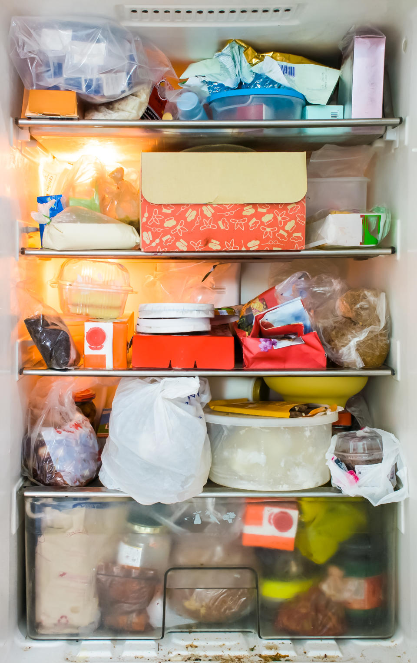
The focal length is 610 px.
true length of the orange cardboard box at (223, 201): 21.9 centimeters.
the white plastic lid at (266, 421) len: 18.2 centimeters.
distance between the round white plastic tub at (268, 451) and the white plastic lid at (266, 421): 4.2 centimeters.
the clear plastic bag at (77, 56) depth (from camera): 80.7 centimeters.
